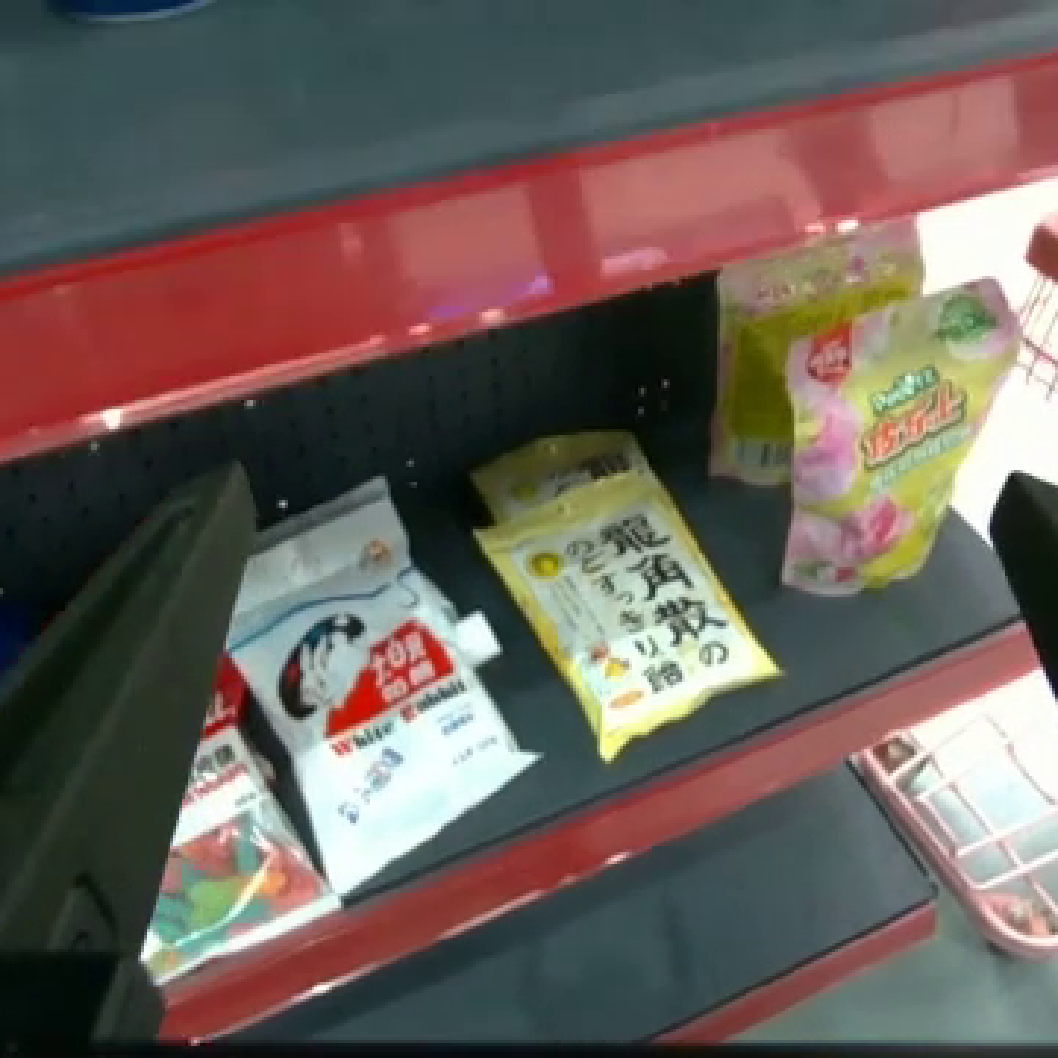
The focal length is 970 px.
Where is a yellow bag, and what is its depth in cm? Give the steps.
Pixel: (601, 562)
Edge pixels: (547, 649), (705, 558)
Size in pixels = √((705 − 547)² + (649 − 558)²) = 182 px
Physical size ≈ 12.9 cm
Distance from the camera = focal length × physical size ÷ size in pixels = 970 × 12.9 ÷ 182 = 68.8 cm
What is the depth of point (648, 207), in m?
0.27
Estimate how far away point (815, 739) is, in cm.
62.6
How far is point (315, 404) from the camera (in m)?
0.65
